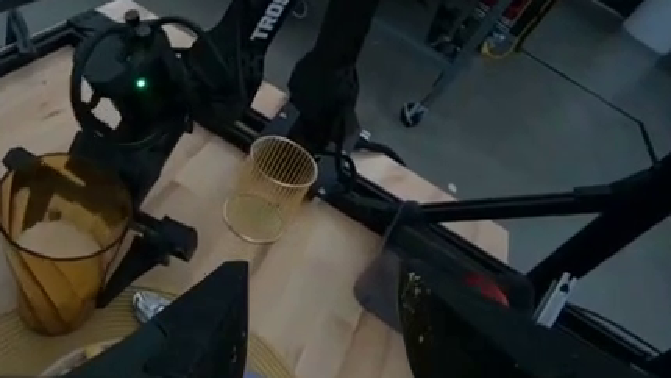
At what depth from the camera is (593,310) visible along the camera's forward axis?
235.3cm

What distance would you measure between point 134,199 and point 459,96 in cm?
301.4

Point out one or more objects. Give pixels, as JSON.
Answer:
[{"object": "cup", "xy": [60, 247]}]

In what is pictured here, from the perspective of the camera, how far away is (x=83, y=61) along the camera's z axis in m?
0.370

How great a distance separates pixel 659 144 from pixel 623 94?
64.3 centimetres

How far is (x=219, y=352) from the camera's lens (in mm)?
75

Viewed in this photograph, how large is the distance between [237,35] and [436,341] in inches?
16.21

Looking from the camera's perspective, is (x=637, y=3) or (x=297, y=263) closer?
(x=297, y=263)

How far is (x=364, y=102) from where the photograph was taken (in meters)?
2.652

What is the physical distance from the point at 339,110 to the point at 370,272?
0.201 m

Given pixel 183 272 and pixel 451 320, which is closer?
pixel 451 320

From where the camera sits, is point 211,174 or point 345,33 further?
point 211,174

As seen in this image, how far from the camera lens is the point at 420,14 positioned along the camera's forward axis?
342.8 cm

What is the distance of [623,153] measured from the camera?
378.2 centimetres

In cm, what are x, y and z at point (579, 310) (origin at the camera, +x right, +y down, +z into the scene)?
(35.8, 17.9, 78.0)

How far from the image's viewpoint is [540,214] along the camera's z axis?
2.048 feet

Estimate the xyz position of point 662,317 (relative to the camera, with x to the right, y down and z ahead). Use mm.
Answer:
(1552, 617, 2553)

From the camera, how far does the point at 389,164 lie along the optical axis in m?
0.848
